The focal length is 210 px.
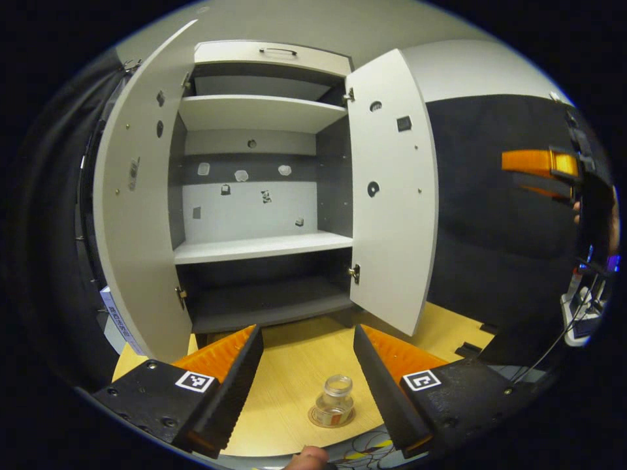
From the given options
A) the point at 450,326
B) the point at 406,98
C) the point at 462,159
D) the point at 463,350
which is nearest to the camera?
the point at 406,98

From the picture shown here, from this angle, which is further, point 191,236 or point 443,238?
point 443,238

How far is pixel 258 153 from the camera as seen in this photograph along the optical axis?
676 millimetres

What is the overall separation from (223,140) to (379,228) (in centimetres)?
60.5

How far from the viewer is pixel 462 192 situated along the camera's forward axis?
866 mm

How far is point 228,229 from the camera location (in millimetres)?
677

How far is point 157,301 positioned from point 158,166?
10.33 inches

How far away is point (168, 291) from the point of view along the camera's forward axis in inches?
12.02

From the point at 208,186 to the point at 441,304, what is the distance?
3.952 feet

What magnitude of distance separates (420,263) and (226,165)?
0.661 meters

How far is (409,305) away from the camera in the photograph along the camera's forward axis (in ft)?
1.250

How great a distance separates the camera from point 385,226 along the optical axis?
0.444m

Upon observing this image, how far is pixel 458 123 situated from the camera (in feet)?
2.875

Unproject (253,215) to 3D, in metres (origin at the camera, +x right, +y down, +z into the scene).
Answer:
(-0.209, -0.080, 0.707)

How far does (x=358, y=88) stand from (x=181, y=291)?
2.420 ft

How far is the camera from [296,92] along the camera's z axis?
615 millimetres

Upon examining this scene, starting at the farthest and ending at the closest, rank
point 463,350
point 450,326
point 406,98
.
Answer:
point 450,326 > point 463,350 > point 406,98

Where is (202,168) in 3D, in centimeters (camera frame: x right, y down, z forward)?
(-37.1, -25.6, 60.1)

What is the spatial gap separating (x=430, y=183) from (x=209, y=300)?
66.0cm

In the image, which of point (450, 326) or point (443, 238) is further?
point (443, 238)

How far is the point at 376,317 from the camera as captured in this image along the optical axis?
655 millimetres

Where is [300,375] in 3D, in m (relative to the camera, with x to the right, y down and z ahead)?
(-0.029, 0.384, 0.398)

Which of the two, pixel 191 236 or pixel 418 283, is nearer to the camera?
pixel 418 283
